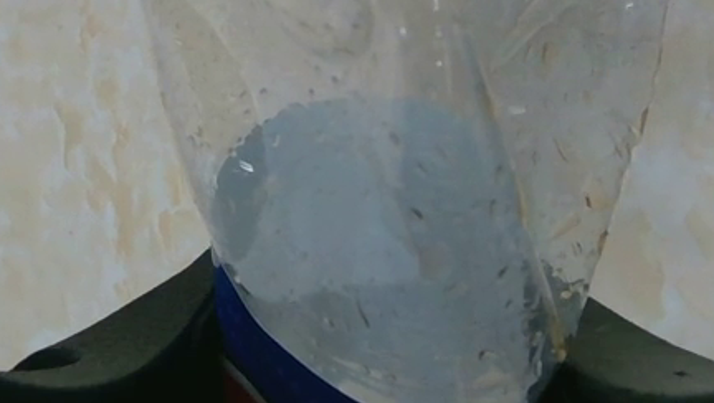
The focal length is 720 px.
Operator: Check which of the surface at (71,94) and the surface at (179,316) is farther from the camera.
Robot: Between the surface at (71,94) and the surface at (179,316), the greater distance from the camera belongs to the surface at (71,94).
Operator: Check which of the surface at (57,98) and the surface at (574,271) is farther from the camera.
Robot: Between the surface at (57,98) and the surface at (574,271), the greater distance from the camera belongs to the surface at (57,98).
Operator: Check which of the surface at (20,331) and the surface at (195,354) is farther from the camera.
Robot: Between the surface at (20,331) and the surface at (195,354), the greater distance from the camera belongs to the surface at (20,331).
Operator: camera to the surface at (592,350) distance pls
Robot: The camera sees the surface at (592,350) at a depth of 8.1 cm.
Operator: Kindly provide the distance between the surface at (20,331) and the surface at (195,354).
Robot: The estimated distance from the surface at (195,354) to the surface at (20,331) is 27.3 cm.
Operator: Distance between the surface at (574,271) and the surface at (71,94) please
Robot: The Euclidean distance from the surface at (574,271) to the surface at (71,94) measures 20.9 cm.
